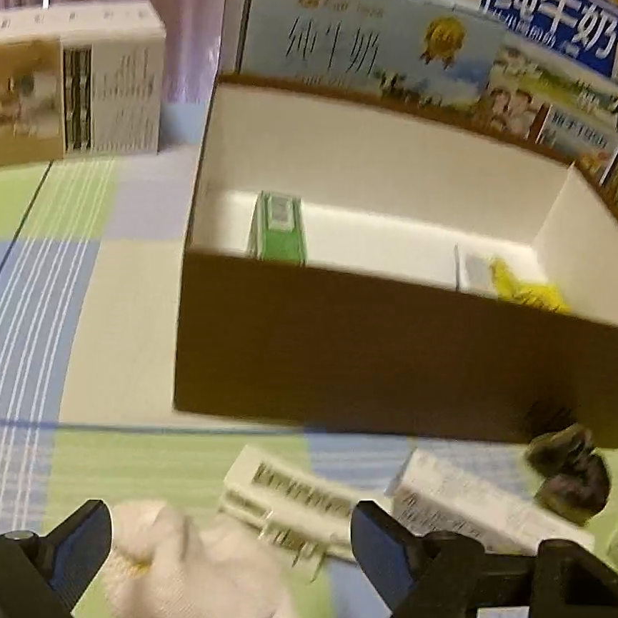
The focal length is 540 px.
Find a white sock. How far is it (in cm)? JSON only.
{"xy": [204, 589], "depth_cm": 19.6}
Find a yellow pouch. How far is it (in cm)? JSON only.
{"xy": [526, 285], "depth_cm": 43.7}
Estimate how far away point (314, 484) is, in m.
0.27
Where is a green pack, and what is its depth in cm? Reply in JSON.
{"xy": [279, 235], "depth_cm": 33.8}
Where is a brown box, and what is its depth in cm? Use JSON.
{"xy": [426, 364], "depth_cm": 26.8}
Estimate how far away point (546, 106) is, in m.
0.49
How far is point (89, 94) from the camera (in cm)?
41.8
